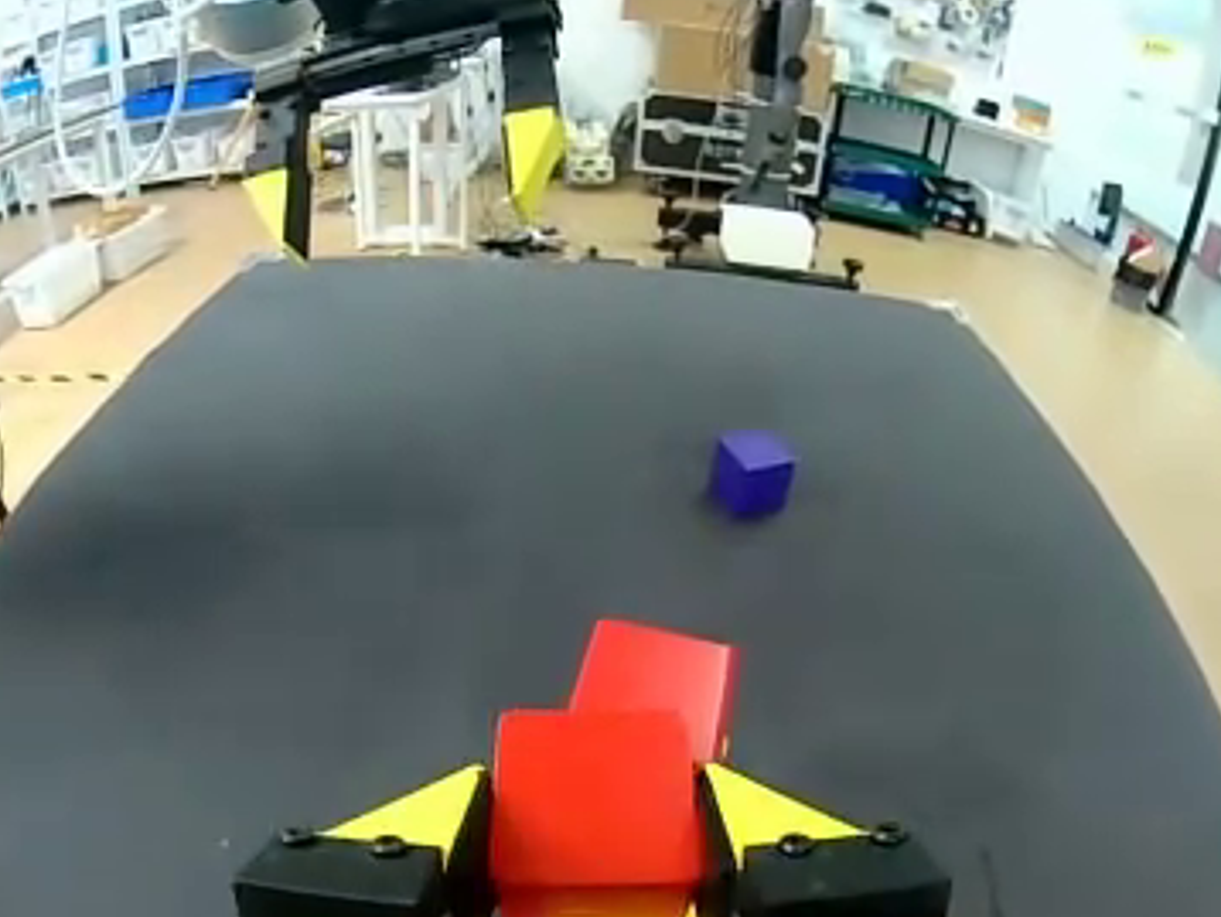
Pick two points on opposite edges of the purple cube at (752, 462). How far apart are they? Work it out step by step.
True size ≈ 4.4 cm
Edge pixels: (752, 431), (752, 516)
Apparent size = 516 - 431 = 85 px
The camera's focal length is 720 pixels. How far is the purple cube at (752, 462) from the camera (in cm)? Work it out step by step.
Distance from the camera = focal length × true size / apparent size = 720 × 4.4 / 85 = 37.3 cm
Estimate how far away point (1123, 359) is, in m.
2.626
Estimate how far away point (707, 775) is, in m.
0.098
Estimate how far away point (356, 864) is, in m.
0.069
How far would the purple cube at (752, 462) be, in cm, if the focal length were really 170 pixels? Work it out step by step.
Distance from the camera = focal length × true size / apparent size = 170 × 4.4 / 85 = 8.8 cm
